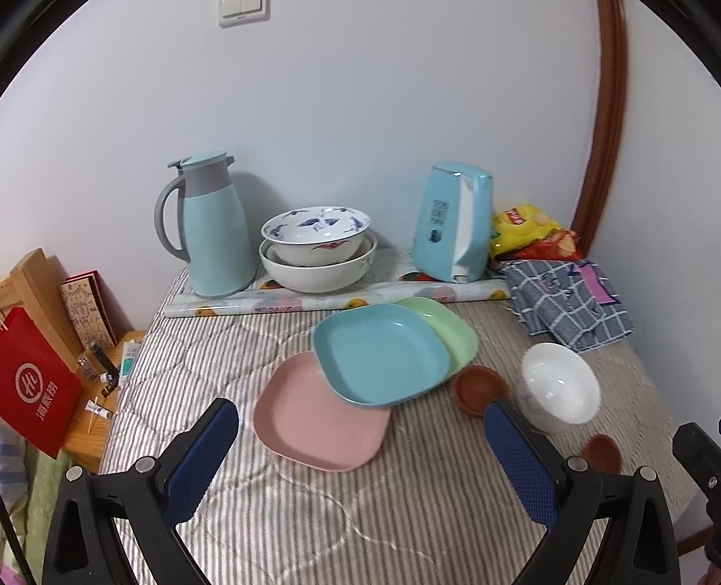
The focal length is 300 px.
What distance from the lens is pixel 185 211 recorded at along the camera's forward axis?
1.290 feet

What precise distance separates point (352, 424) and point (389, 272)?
316 millimetres

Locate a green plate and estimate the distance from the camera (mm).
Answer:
(456, 331), 407 mm

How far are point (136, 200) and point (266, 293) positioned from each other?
0.384 meters

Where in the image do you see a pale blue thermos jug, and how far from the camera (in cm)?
(213, 233), 42.3 cm

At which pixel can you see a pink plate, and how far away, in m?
[319,416], 0.311 m

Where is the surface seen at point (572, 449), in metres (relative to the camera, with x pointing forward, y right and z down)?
(0.263, 0.271, 0.193)

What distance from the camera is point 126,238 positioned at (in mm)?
518

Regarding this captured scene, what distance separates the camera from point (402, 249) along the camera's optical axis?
631 mm

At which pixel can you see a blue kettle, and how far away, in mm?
(456, 228), 460 mm

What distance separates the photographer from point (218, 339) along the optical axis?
40.6 centimetres

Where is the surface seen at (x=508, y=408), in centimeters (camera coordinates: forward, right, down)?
(9.3, 5.5, 4.2)

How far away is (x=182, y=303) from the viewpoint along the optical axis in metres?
0.449

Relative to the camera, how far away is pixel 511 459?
79 mm

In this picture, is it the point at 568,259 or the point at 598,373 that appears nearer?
the point at 598,373

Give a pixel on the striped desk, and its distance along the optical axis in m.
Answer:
(280, 526), 0.210 m

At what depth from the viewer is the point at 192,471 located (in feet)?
0.213

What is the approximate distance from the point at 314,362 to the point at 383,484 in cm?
16.9

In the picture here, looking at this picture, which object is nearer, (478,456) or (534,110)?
(478,456)

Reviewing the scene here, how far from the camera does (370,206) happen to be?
58.1 centimetres

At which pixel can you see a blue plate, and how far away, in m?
[384, 353], 0.349 m

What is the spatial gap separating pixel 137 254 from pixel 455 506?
761mm

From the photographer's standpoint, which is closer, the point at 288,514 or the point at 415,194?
the point at 288,514
